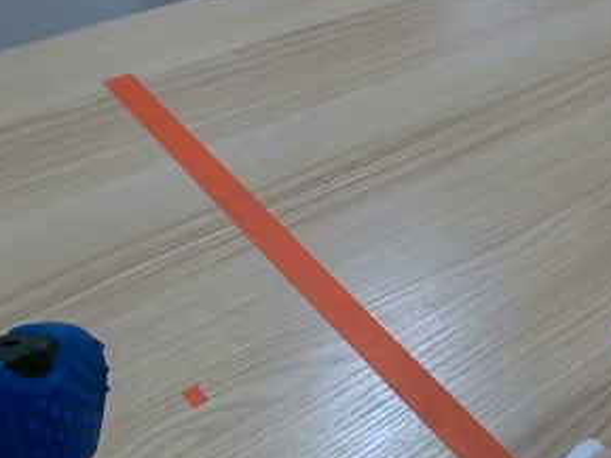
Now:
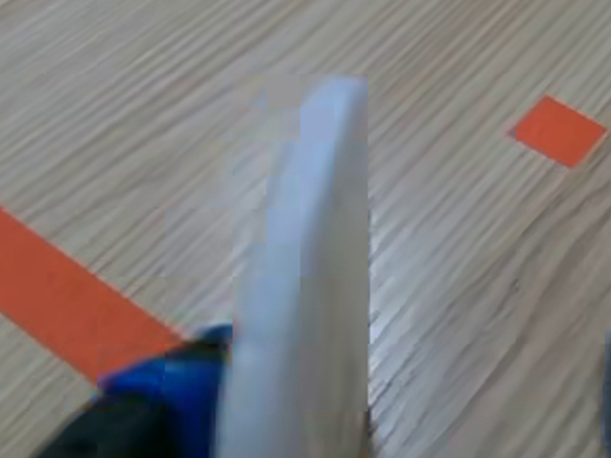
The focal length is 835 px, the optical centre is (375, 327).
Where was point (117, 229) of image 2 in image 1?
[413, 325]
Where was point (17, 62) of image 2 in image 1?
[368, 226]
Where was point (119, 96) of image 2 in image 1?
[419, 258]
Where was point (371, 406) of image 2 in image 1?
[526, 438]
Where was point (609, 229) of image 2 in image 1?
out of view
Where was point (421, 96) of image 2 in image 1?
[575, 297]
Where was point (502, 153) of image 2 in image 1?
out of view
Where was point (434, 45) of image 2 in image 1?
[586, 271]
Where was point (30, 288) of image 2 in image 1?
[370, 343]
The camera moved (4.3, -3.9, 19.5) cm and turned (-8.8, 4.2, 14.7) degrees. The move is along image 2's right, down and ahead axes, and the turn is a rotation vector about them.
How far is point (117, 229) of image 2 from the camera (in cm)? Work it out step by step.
In image 1: (413, 325)
Lens distortion: small
With the camera's turn undone = (413, 325) rotated by (8.8, -4.2, -14.7) degrees = (334, 195)
Shift in x = 334 − 117 = 217 px
Pixels from centre = 334 − 375 = -41 px
Depth = (focal length × move right − pixels from centre × move ahead) / shift = (835 × 4.3 − (-41) × 19.5) / 217 = (3590.5 − (-799.5)) / 217 = 4390 / 217 = 20.2 cm
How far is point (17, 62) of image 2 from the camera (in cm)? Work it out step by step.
In image 1: (368, 226)
Lens distortion: small
With the camera's turn undone = (368, 226) rotated by (8.8, -4.2, -14.7) degrees = (263, 106)
Shift in x = 263 − 17 = 246 px
Pixels from centre = 263 − 375 = -112 px
Depth = (focal length × move right − pixels from centre × move ahead) / shift = (835 × 4.3 − (-112) × 19.5) / 246 = (3590.5 − (-2184)) / 246 = 5774.5 / 246 = 23.5 cm
